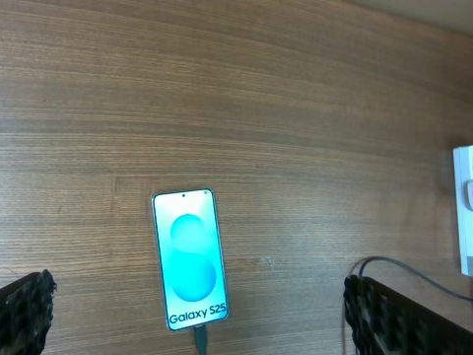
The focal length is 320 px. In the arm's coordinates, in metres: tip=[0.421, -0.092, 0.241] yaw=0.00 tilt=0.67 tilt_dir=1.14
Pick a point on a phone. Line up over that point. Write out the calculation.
Phone: at (185, 213)
Going straight down, the gripper lands at: (126, 244)
Offset right in the image ~ 0.061 m
Offset up in the image ~ 0.032 m
Image right, in the arm's axes = (cos(yaw), sin(yaw)) = (cos(0.00), sin(0.00)) = (1.000, 0.000)
Image up, in the arm's axes = (-sin(yaw), cos(yaw)) = (0.000, 1.000)
Move = offset right * image right + offset up * image up = 0.061 * (1.000, 0.000) + 0.032 * (0.000, 1.000) = (0.061, 0.032) m
New position = tip + move = (0.421, -0.092) + (0.061, 0.032) = (0.482, -0.060) m
Distance to move = sqrt(0.061**2 + 0.032**2) = 0.069 m
Already lined up (within 0.02 m)? 0.069 >= 0.02, so no
